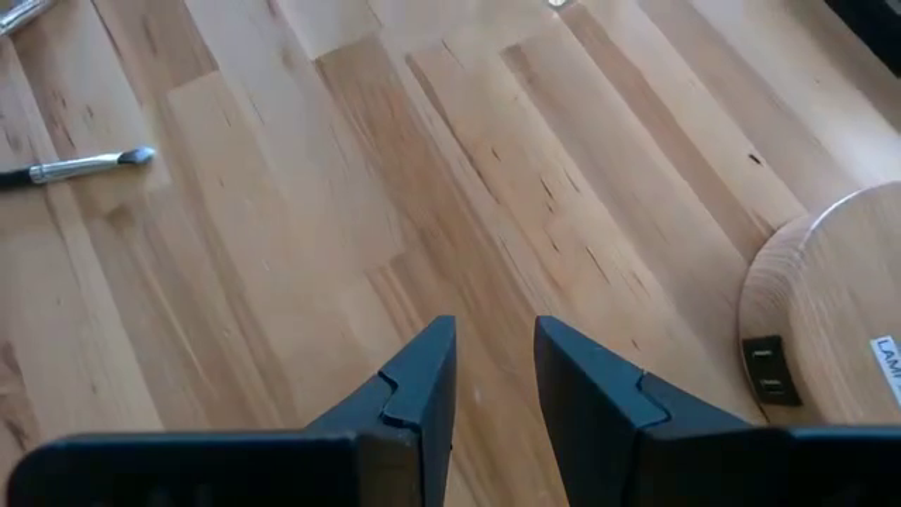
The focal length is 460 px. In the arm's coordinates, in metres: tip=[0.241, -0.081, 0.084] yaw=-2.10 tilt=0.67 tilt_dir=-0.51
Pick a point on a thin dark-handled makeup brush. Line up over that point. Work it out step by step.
Thin dark-handled makeup brush: pixel (42, 173)
Where the gripper would land: (488, 366)
Error right in the picture ~ -0.211 m
Error up in the picture ~ 0.087 m
Picture right, in the arm's axes = (cos(yaw), sin(yaw)) = (cos(-2.10), sin(-2.10)) = (-0.505, -0.863)
Picture up, in the arm's axes = (-sin(yaw), cos(yaw)) = (0.863, -0.505)
Move = error right * picture right + error up * picture up = -0.211 * (-0.505, -0.863) + 0.087 * (0.863, -0.505) = (0.182, 0.138) m
Goal = tip + move = (0.241, -0.081) + (0.182, 0.138) = (0.423, 0.057) m
Length of the move = sqrt(0.182**2 + 0.138**2) = 0.228 m
Lined up already (within 0.02 m)? 0.228 >= 0.02, so no
